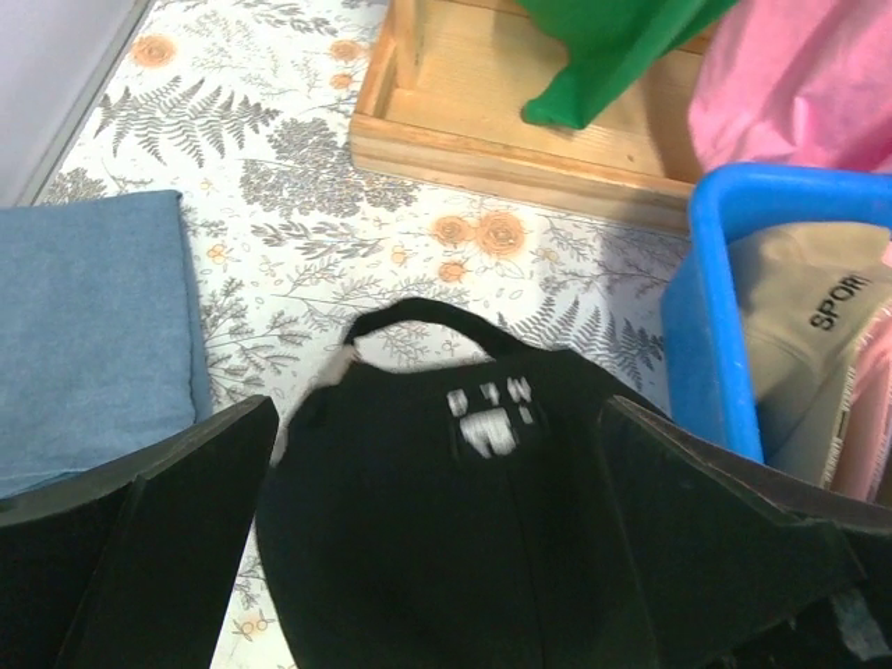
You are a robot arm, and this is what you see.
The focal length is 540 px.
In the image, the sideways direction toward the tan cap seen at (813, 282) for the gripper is right.
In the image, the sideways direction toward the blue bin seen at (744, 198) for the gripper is right.
